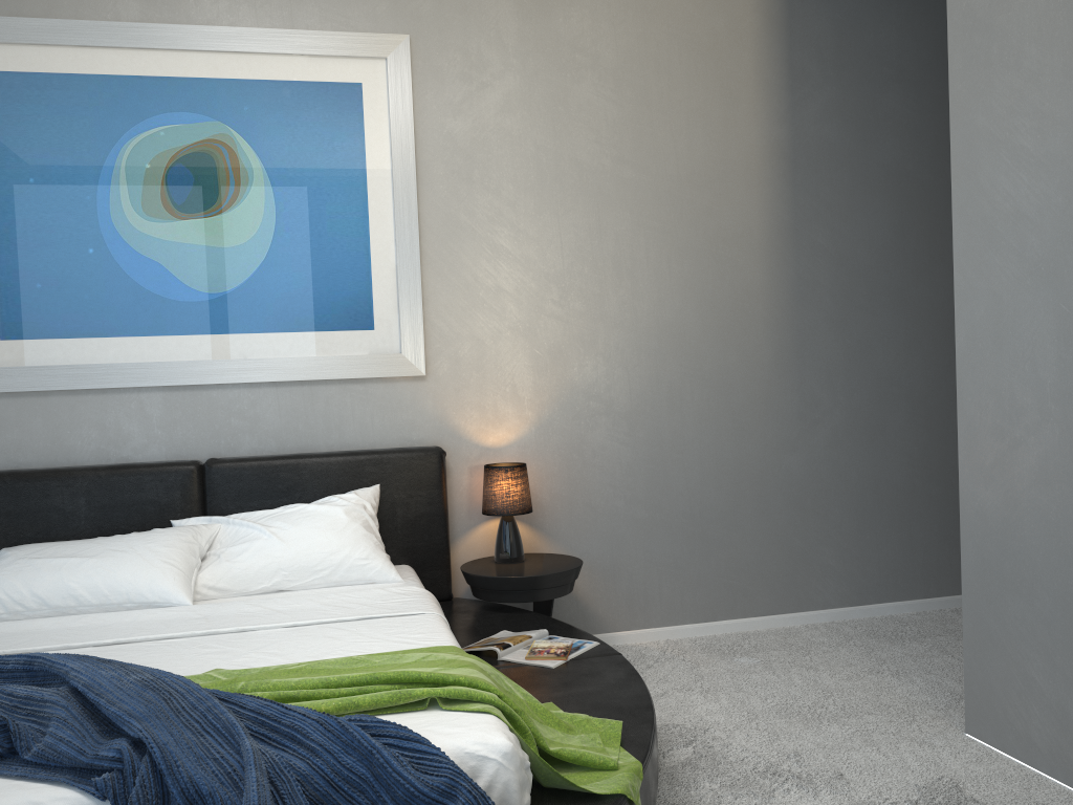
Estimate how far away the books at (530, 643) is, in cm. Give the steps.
Edges: (464, 649), (599, 642)
Real size ≈ 45.0 cm
Size in the image = sqrt((599 - 464)^2 + (649 - 642)^2) = 135 px
Focal length ≈ 930 px
Distance from the camera = focal length * real size / size in the image = 930 * 45.0 / 135 = 310.0 cm
